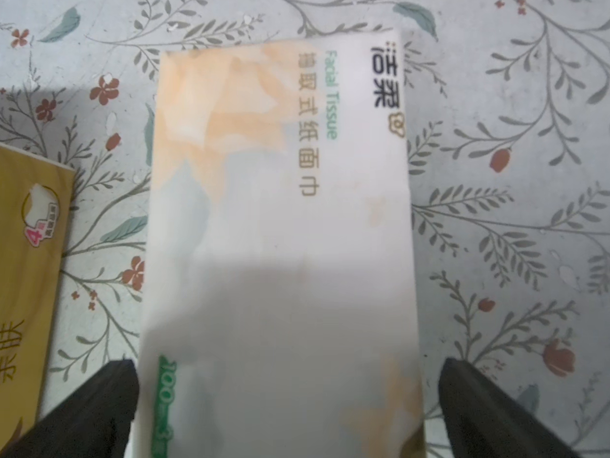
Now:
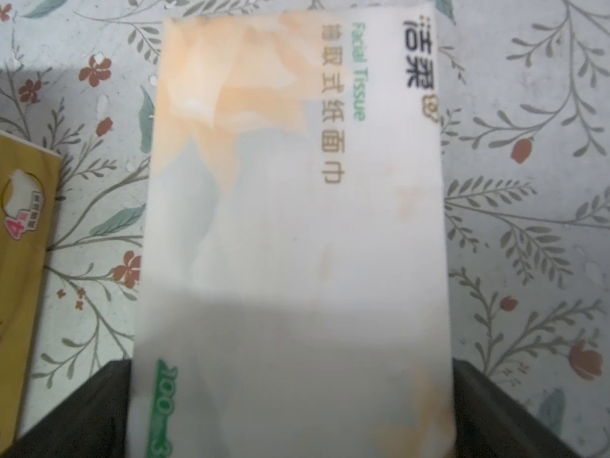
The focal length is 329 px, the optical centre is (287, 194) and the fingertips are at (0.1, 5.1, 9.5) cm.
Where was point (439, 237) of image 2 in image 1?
[405, 243]
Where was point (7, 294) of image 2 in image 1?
[28, 296]
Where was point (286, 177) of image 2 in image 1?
[268, 191]
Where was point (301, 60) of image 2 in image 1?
[280, 86]
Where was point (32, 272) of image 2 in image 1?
[49, 276]
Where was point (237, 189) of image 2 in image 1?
[227, 204]
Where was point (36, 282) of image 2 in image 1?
[53, 285]
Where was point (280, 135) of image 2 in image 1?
[262, 154]
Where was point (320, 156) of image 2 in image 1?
[297, 172]
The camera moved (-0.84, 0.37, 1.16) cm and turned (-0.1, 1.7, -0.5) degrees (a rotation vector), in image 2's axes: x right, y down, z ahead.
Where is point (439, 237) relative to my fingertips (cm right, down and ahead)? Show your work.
Match in image 1: (405, 243)
Lens distortion: small
Without the rotation = (405, 243) rotated by (0.1, -1.7, 0.5) degrees = (394, 243)
Disparity in x = 394 − 439 = -45 px
Pixels from centre = 394 − 287 = 107 px
Depth = (focal length × move right − pixels from centre × move ahead) ÷ disparity = (329 × (-0.84) − 107 × 1.16) ÷ (-45) = (-276.36 − 124.12) ÷ (-45) = -400.48 ÷ (-45) = 8.9 cm
Right of the camera = (x − centre x) × depth ÷ focal length = (439 − 287) × 8.9 ÷ 329 = 4.1 cm
Down from the camera = (y − centre y) × depth ÷ focal length = (237 − 194) × 8.9 ÷ 329 = 1.2 cm
Offset = (right, down, depth) − fingertips = (4.1, 1.2, 8.9) − (0.1, 5.1, 9.5) = (4.0, -3.9, -0.6) cm
Would the fingertips close on that exact spot? no
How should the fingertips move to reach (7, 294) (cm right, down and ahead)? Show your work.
Match in image 1: (28, 296)
Lens distortion: small
Without the rotation = (28, 296) rotated by (0.1, -1.7, 0.5) degrees = (11, 295)
Disparity in x = 11 − 7 = 4 px, too small to triangulate
Depth ≈ 13.3 cm
Right of the camera ≈ -11.4 cm
Down from the camera ≈ 3.8 cm
Offset = (right, down, depth) − fingertips = (-11.4, 3.8, 13.3) − (0.1, 5.1, 9.5) = (-11.5, -1.3, 3.8) cm
Would the fingertips close on that exact spot? no
